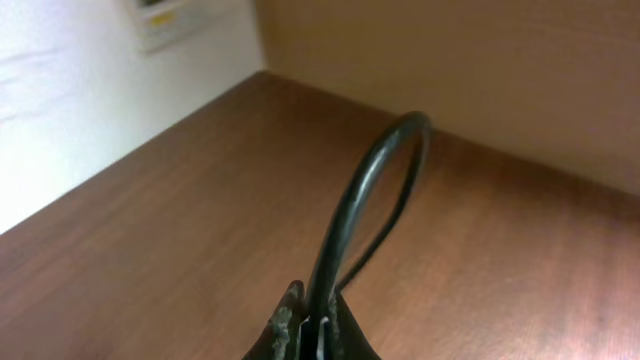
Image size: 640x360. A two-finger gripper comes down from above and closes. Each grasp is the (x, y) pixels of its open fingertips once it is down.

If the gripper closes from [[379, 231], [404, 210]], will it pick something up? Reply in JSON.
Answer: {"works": false, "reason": "too_narrow"}

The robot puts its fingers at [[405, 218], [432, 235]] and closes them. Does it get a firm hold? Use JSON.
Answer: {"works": false, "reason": "misses"}

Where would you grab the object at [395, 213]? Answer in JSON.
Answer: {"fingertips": [[373, 214], [411, 230]]}

